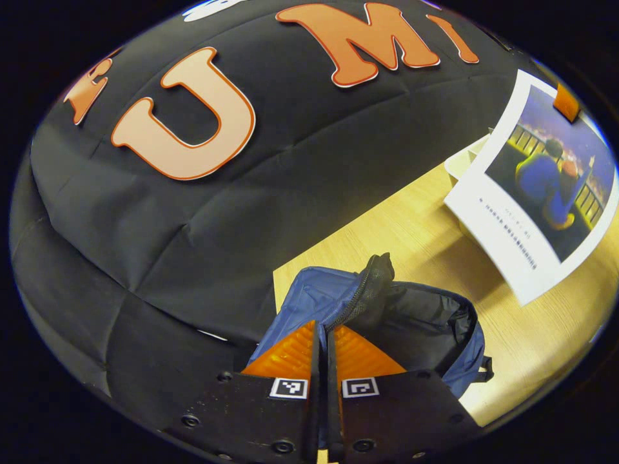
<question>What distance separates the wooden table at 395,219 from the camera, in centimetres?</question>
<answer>roughly 54.9 cm</answer>
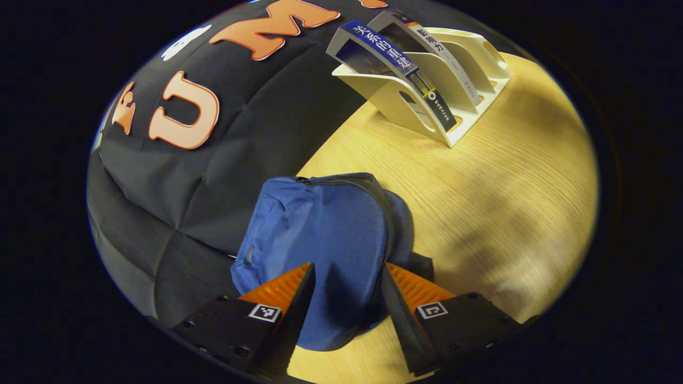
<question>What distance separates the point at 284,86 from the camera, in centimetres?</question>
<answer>roughly 41.5 cm</answer>
